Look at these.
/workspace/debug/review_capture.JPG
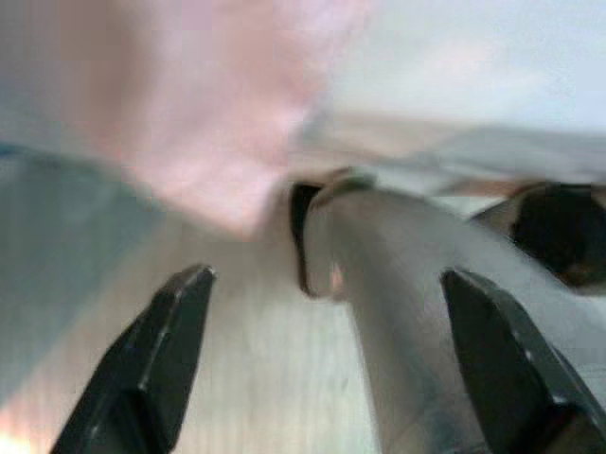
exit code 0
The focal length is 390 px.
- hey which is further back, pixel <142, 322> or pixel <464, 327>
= pixel <464, 327>
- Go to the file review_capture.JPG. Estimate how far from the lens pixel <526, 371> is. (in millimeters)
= 72
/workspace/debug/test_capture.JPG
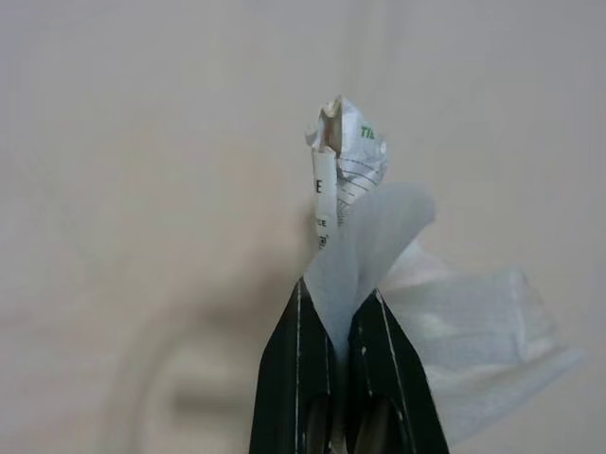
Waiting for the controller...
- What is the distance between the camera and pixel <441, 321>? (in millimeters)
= 108
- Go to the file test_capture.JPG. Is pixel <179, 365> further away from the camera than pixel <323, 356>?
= Yes
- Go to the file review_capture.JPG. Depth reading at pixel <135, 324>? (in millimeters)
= 73
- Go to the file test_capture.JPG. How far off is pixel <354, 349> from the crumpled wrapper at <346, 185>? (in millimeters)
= 42
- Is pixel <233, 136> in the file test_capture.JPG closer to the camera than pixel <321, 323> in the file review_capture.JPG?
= Yes
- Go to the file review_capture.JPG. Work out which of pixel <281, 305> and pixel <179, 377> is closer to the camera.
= pixel <179, 377>
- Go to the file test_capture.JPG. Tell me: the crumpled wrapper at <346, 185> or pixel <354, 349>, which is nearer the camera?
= pixel <354, 349>
